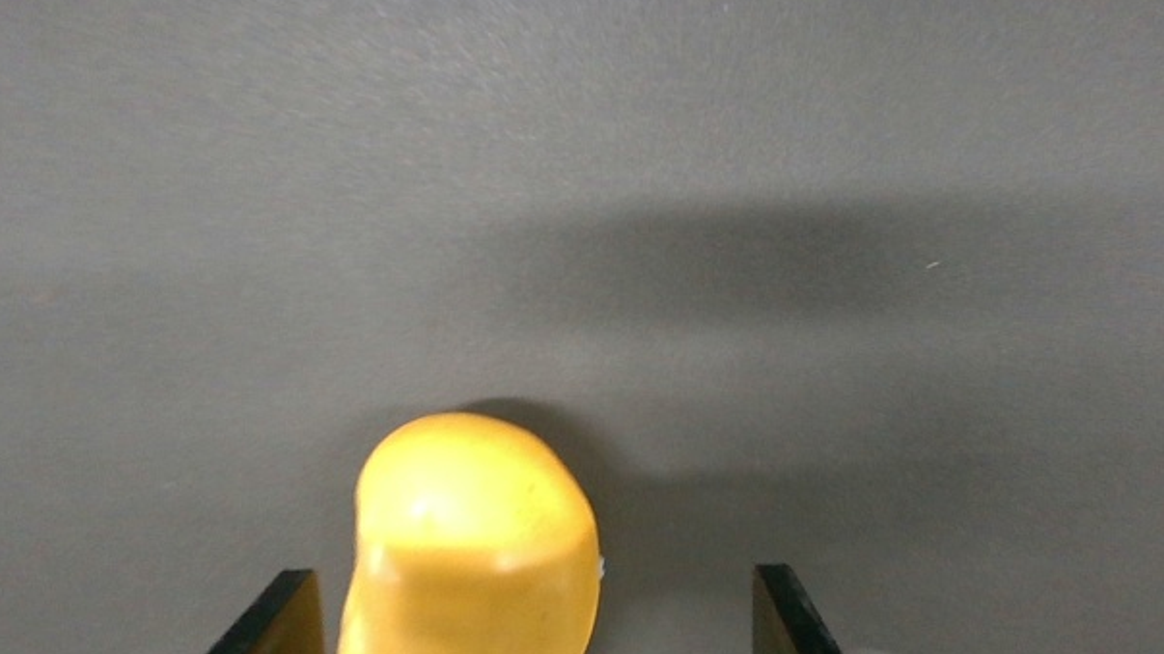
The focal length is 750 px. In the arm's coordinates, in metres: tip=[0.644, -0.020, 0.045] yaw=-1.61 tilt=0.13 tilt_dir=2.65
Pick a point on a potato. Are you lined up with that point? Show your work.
Potato: pixel (468, 597)
Going straight down, the gripper lands at: (545, 590)
Offset right in the image ≈ -0.017 m
Offset up in the image ≈ 0.000 m
Image right, in the arm's axes = (cos(yaw), sin(yaw)) = (cos(-1.61), sin(-1.61)) = (-0.039, -0.999)
Image up, in the arm's axes = (-sin(yaw), cos(yaw)) = (0.999, -0.039)
Move = offset right × image right + offset up × image up = -0.017 × (-0.039, -0.999) + 0.000 × (0.999, -0.039) = (0.001, 0.017) m
New position = tip + move = (0.644, -0.020) + (0.001, 0.017) = (0.645, -0.003) m
Length of the move = √(0.001² + 0.017²) = 0.017 m
Lined up (within 0.02 m)? 0.017 < 0.02, so yes
